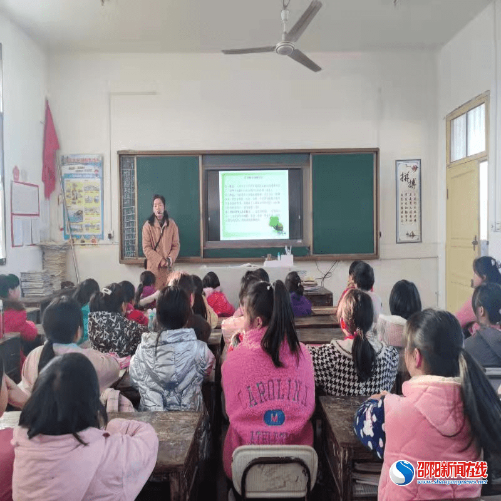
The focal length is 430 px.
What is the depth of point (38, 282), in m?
4.719
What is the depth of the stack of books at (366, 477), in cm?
130.0
